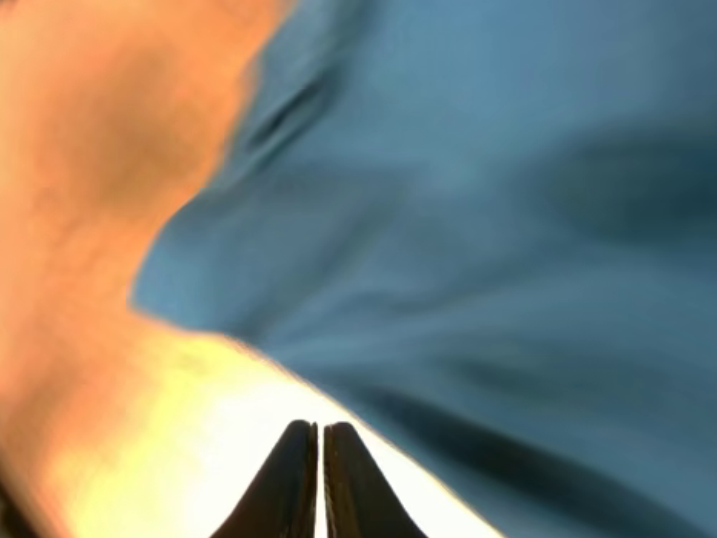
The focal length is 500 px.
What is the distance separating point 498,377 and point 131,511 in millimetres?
253

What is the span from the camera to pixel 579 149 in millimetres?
210

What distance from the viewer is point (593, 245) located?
0.685 feet

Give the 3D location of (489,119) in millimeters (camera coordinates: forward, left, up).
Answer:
(222, -57, 66)

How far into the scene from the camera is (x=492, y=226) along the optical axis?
0.734 feet

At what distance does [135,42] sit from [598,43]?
0.26m

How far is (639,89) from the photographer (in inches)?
7.92

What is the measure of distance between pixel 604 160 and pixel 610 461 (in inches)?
4.76

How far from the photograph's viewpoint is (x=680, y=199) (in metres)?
0.20

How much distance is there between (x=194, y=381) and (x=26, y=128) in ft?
0.74

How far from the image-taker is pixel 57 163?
1.078 feet

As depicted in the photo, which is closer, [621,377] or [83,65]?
[621,377]

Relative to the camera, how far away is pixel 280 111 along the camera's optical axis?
261mm

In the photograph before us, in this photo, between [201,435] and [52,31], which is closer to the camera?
[201,435]

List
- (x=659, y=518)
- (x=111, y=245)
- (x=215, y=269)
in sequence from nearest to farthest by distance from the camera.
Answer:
(x=659, y=518)
(x=215, y=269)
(x=111, y=245)

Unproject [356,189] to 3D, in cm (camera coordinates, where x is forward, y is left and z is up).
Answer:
(24.7, 0.1, 3.9)

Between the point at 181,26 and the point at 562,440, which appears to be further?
the point at 181,26

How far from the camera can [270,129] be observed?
0.26 metres

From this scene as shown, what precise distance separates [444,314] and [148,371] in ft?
0.62

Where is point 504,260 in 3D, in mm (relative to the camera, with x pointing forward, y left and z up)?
(222, -63, 4)

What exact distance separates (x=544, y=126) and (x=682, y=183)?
5.5 centimetres

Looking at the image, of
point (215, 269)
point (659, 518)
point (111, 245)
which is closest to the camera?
point (659, 518)

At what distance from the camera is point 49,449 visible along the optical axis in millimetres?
342
